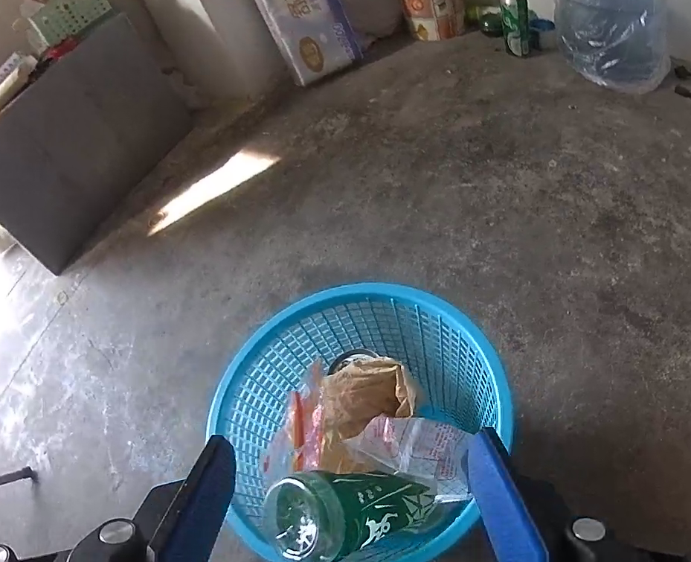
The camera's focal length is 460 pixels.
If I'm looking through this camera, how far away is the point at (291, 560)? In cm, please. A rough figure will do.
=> Close to 28 cm.
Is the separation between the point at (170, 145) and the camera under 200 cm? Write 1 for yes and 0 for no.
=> 1
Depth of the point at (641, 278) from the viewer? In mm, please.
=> Close to 541 mm.
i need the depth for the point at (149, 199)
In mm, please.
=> The depth is 1016 mm.
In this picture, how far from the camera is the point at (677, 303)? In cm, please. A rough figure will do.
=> Approximately 50 cm.
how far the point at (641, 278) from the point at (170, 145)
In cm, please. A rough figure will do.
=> Looks like 111 cm.
